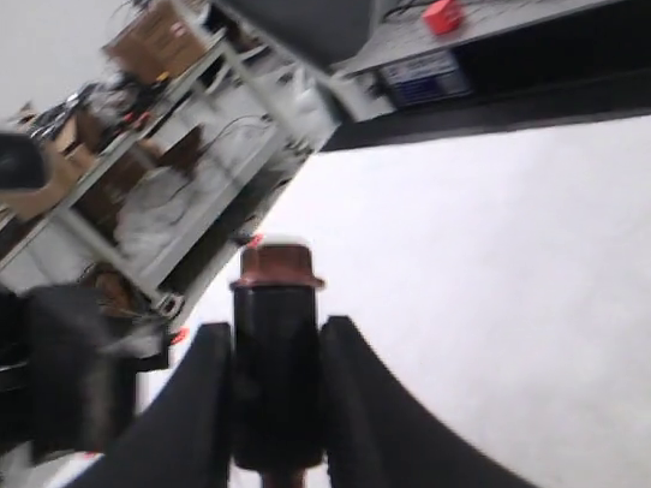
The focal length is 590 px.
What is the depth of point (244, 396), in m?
0.109
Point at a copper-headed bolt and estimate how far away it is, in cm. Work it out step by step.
Pixel: (278, 267)
Endpoints: (240, 261), (312, 265)
Size in the image = sqrt((312 - 240)^2 + (265 - 261)^2) = 72 px
Physical size ≈ 1.5 cm
Distance from the camera = focal length * physical size / size in the image = 590 * 1.5 / 72 = 12.3 cm
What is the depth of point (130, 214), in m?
2.378
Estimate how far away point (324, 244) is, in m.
0.666
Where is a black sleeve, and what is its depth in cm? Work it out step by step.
Pixel: (275, 387)
Endpoints: (234, 379), (320, 379)
Size in the image = 320 - 234 = 86 px
Physical size ≈ 1.6 cm
Distance from the camera = focal length * physical size / size in the image = 590 * 1.6 / 86 = 11.0 cm
